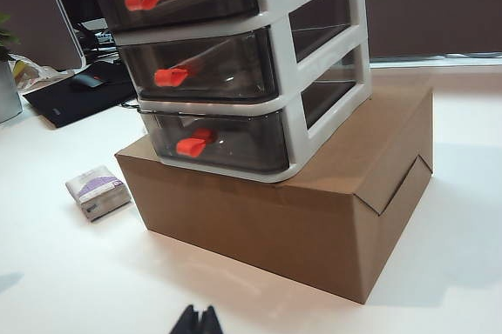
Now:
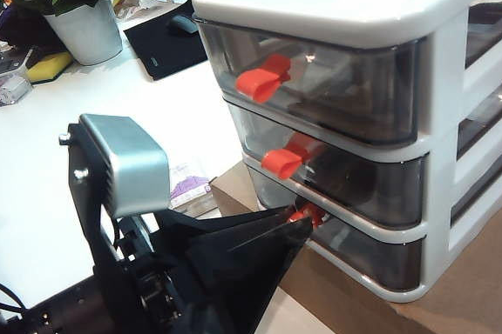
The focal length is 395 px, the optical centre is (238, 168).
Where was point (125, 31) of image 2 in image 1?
[24, 96]
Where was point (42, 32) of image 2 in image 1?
out of view
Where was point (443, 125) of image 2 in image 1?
[275, 9]
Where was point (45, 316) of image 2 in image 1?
moved
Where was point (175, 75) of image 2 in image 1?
[79, 121]
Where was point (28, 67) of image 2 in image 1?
out of view
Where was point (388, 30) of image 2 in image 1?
out of view
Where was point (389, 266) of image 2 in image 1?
[263, 143]
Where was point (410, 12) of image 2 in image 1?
out of view
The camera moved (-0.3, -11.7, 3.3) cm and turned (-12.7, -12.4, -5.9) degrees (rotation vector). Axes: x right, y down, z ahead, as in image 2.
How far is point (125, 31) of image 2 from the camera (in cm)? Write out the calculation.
Match in image 1: (24, 96)
Lens distortion: small
Corrected for the turn = (24, 96) rotated by (12.7, 12.4, 5.9) degrees = (126, -7)
Shift in y = -7 − 31 = -38 px
Pixels from centre = -7 − 168 = -175 px
Depth = (focal length × move down − pixels from centre × move ahead) ÷ shift = (395 × (-11.7) − (-175) × 3.3) ÷ (-38) = (-4621.5 − (-577.5)) ÷ (-38) = -4044 ÷ (-38) = 106.4 cm
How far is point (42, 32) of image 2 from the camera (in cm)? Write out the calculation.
Match in image 1: out of view, so can't triangulate
Estimated depth ≈ 101.3 cm
